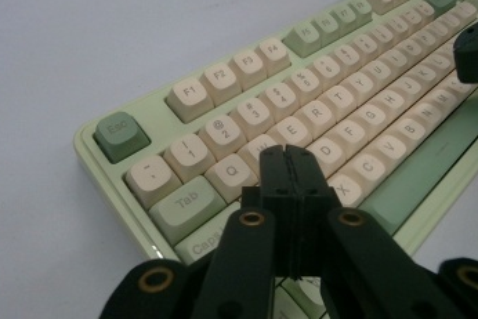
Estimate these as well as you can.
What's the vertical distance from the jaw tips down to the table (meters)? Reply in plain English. The drop is 0.049 meters.
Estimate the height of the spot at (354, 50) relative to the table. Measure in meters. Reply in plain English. Its height is 0.034 meters.
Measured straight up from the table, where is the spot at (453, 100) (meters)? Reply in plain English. Its height is 0.029 meters.
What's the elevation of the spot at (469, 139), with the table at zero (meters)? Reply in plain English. Its height is 0.027 meters.
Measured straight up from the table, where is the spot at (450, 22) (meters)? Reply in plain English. It's 0.030 meters up.
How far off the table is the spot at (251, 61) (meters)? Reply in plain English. It's 0.038 meters up.
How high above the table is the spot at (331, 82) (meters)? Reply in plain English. Its height is 0.031 meters.
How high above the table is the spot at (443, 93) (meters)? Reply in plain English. It's 0.029 meters up.
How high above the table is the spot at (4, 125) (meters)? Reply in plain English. Its height is 0.000 meters.
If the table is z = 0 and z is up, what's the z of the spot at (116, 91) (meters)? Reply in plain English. Its height is 0.000 meters.
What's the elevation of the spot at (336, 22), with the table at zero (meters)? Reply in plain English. It's 0.037 meters up.
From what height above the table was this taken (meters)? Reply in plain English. The camera is at 0.146 meters.
